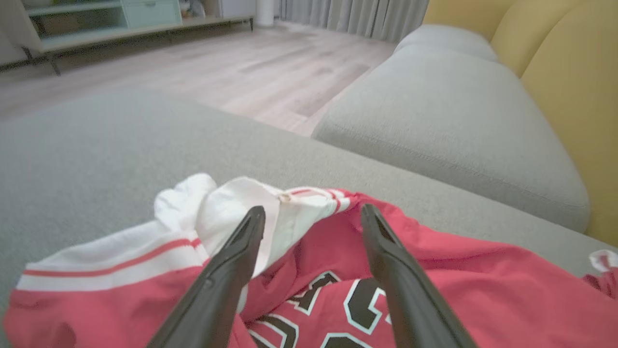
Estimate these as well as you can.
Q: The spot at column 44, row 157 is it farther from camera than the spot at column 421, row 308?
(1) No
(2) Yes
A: 2
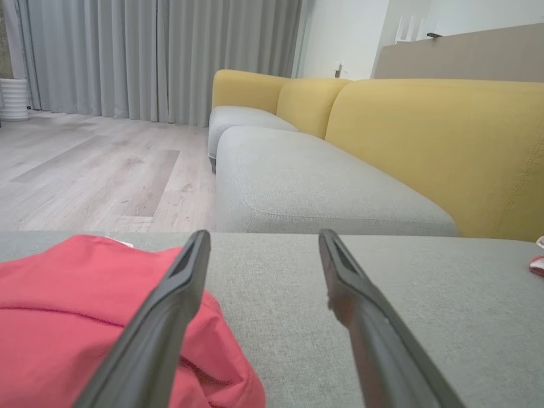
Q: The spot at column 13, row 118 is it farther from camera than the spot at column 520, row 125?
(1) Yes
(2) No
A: 1
